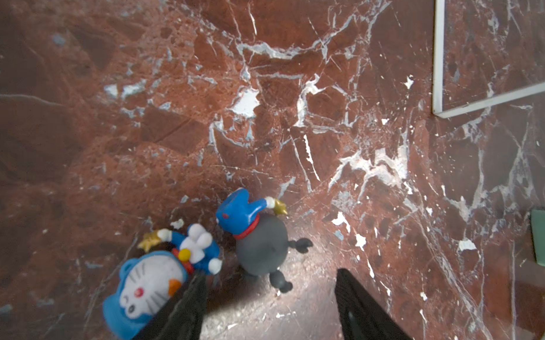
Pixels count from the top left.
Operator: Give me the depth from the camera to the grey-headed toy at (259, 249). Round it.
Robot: The depth of the grey-headed toy at (259, 249) is 0.10 meters.
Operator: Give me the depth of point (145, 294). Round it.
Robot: The depth of point (145, 294) is 0.08 meters.
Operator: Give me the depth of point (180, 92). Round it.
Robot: The depth of point (180, 92) is 0.11 meters.
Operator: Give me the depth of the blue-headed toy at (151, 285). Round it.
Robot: The depth of the blue-headed toy at (151, 285) is 0.08 meters.
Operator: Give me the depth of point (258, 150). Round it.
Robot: The depth of point (258, 150) is 0.13 meters.
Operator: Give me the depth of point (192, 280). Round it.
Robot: The depth of point (192, 280) is 0.08 meters.
